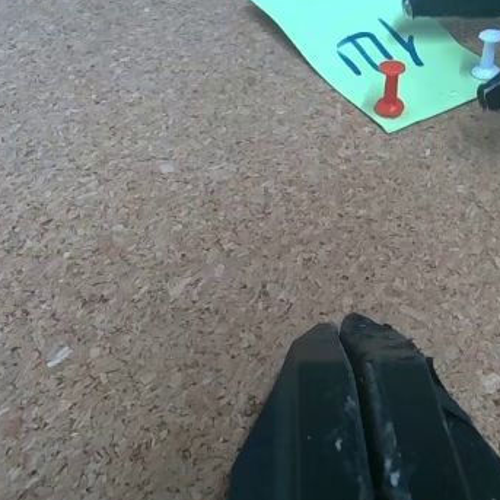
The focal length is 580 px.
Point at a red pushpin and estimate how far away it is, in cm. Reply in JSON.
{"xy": [388, 107], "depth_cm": 15.1}
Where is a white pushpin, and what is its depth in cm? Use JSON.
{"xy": [491, 37], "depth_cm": 15.9}
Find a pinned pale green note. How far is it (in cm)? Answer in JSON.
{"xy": [343, 18], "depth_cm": 18.3}
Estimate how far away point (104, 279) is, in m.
0.11
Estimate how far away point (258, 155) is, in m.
0.14
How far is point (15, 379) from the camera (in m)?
0.10
